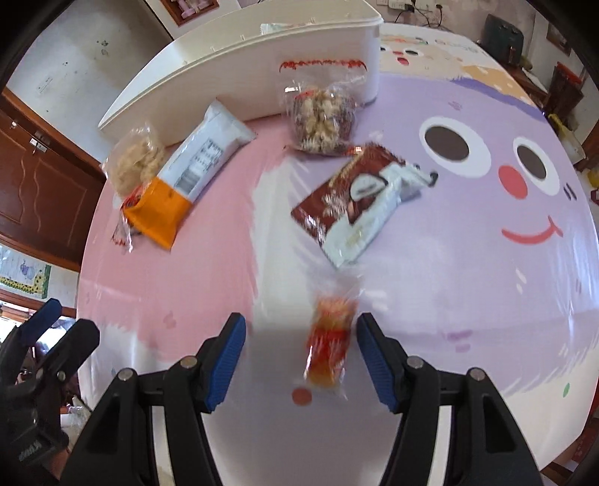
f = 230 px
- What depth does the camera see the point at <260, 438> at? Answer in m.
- 0.117 m.
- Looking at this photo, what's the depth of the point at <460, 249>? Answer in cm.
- 11.9 cm.
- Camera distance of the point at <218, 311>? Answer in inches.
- 5.9 in.
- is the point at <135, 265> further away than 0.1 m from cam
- Yes.
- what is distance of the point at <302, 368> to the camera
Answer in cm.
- 12.5 cm.
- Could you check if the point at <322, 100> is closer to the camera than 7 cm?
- No.
